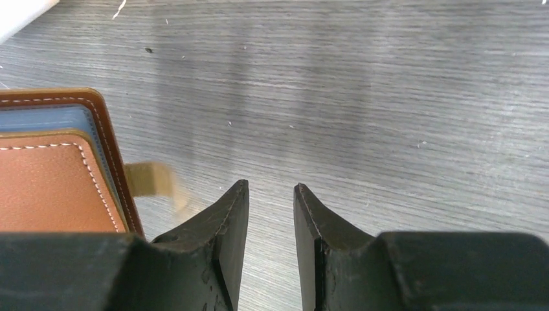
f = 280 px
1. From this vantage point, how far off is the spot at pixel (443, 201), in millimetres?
Approx. 150 millimetres
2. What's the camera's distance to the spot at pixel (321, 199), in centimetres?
Approx. 18 centimetres
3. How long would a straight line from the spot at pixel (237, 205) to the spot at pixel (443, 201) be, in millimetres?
Approx. 114 millimetres
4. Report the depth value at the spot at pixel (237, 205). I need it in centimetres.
Approx. 11 centimetres
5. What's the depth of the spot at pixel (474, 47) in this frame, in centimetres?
Approx. 12 centimetres
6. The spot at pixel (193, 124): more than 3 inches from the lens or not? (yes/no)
Yes
